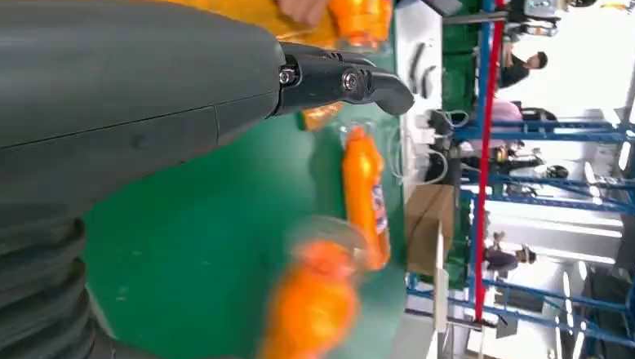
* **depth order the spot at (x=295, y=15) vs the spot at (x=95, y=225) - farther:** the spot at (x=295, y=15)
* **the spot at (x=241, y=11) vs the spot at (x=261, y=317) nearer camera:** the spot at (x=241, y=11)
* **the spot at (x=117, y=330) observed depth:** 30 centimetres
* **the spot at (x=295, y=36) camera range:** 47 centimetres
